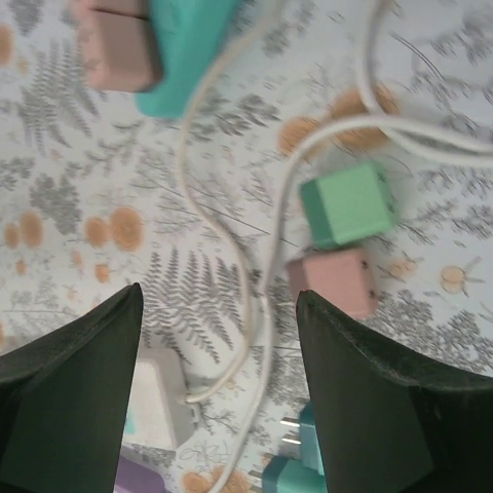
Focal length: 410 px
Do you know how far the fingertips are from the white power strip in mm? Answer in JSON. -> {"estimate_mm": 221}
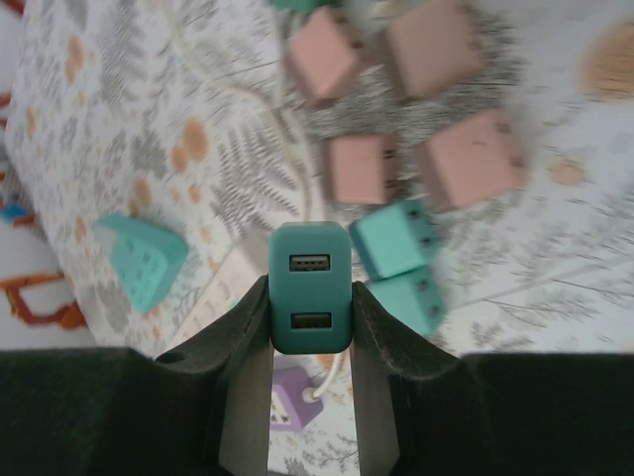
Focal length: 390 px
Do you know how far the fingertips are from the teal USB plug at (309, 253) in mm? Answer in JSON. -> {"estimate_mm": 33}
